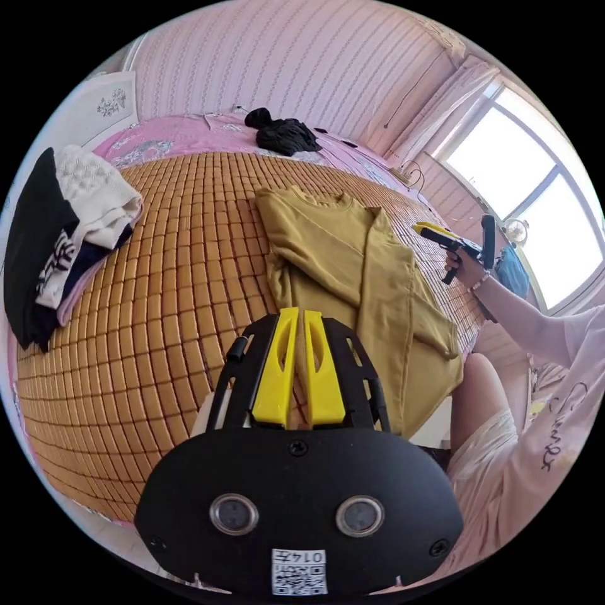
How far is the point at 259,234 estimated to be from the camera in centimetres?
33.0

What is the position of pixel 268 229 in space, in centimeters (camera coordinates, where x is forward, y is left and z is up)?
(31.7, 6.9, 15.1)

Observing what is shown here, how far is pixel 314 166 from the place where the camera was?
60.2 centimetres

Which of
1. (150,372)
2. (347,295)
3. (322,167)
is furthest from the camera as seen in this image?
(322,167)

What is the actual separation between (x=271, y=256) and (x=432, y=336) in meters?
0.404

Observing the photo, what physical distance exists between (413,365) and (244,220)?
46.4 cm

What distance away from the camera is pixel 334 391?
7.0 cm

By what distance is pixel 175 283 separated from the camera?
0.233m

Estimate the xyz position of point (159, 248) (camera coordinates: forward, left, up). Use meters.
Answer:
(0.243, 0.261, 0.108)

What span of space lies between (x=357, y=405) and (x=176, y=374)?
8.96 inches

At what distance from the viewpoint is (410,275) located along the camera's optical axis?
0.445 meters

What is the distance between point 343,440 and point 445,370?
46.9 cm

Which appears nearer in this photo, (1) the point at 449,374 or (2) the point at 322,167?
(1) the point at 449,374

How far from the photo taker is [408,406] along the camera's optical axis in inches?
10.79

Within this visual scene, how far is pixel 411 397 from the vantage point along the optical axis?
283 millimetres

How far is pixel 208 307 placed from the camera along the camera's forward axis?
0.235 meters

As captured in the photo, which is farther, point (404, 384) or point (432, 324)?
point (432, 324)

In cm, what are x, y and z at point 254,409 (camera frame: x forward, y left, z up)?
(6.2, 2.0, -4.0)

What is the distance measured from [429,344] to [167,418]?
0.518 meters

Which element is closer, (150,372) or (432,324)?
(150,372)

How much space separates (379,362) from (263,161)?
69.8 cm

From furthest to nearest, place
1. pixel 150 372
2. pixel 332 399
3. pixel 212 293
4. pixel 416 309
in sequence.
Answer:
pixel 416 309 > pixel 212 293 > pixel 150 372 > pixel 332 399

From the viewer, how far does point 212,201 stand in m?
0.328
